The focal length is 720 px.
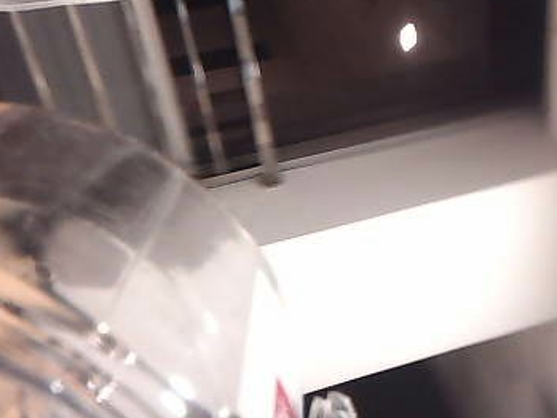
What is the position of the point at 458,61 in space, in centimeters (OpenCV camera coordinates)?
(85.8, -70.3, 335.6)

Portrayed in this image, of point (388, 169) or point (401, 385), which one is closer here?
point (388, 169)

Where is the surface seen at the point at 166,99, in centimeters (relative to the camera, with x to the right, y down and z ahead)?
(-50.8, -50.1, 336.3)

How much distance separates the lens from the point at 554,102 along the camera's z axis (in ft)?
10.089

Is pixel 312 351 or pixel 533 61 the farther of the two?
pixel 312 351

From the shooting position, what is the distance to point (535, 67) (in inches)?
128.56

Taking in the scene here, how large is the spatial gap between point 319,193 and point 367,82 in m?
0.579

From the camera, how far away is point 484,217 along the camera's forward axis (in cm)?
314.6

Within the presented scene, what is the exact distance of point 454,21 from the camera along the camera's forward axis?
323.7cm

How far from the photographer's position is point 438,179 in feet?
10.610

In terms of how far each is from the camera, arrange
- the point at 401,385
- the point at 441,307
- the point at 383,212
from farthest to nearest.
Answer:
the point at 401,385
the point at 441,307
the point at 383,212

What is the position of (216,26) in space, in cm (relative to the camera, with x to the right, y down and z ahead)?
(-27.6, -80.5, 319.3)

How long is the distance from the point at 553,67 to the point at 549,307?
1.189m

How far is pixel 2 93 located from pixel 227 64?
0.953 meters

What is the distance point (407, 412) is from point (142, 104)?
2743mm

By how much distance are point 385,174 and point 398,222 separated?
31.9 centimetres

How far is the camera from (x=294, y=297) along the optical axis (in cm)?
334.7

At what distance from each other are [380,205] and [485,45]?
3.030 ft

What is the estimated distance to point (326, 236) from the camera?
3.165 meters

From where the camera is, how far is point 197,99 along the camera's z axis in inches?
133.22

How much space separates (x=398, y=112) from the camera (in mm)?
3500

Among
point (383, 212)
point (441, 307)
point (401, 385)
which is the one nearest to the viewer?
point (383, 212)
